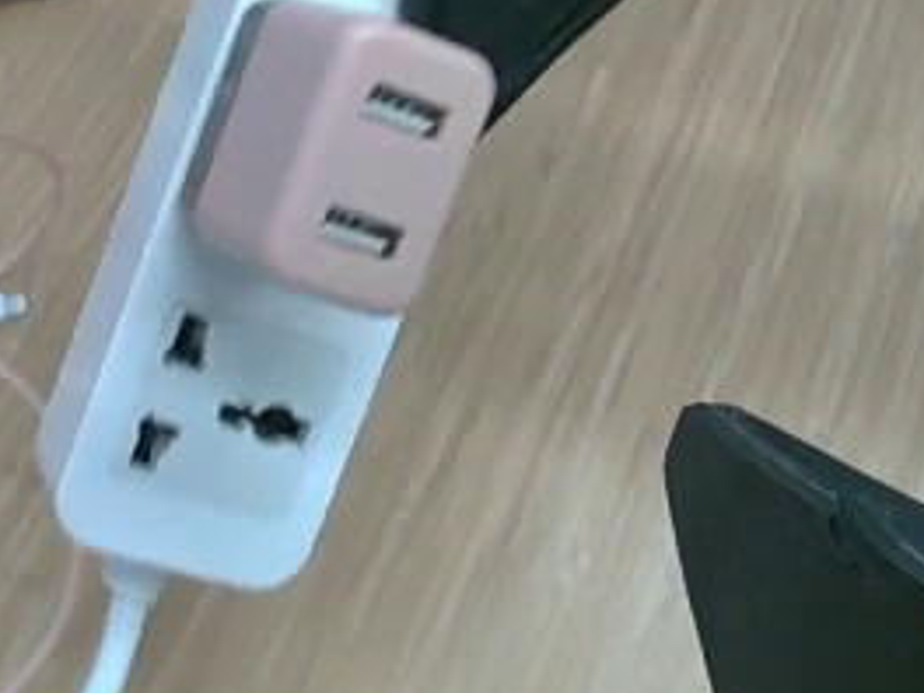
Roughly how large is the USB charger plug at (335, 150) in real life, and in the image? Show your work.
Actual size ≈ 3.8 cm
Edge pixels: (284, 282), (387, 18)
Size in the image = √((387 - 284)² + (282 - 18)²) = 283 px
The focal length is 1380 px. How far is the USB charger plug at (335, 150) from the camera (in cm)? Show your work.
Depth = focal length · actual size / size in the image = 1380 · 3.8 / 283 = 18.5 cm
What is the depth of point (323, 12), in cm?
19.4
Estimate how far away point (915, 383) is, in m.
0.409
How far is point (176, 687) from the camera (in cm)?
37.9
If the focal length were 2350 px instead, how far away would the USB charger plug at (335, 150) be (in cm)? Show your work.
Depth = focal length · actual size / size in the image = 2350 · 3.8 / 283 = 31.6 cm
